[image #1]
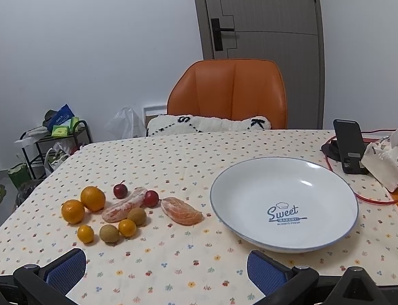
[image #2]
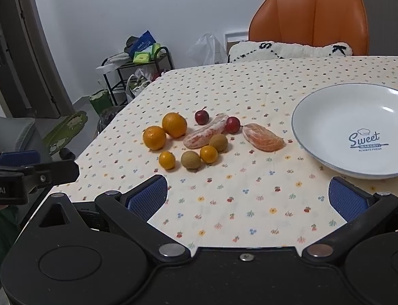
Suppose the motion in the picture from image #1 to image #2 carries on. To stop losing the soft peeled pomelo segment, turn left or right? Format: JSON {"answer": "right"}
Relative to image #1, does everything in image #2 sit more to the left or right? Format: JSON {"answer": "right"}
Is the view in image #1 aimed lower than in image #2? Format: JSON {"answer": "no"}
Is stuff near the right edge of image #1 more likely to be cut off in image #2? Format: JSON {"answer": "yes"}
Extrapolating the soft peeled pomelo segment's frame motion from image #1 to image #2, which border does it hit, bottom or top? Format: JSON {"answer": "top"}
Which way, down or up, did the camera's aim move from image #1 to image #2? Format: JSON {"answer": "down"}
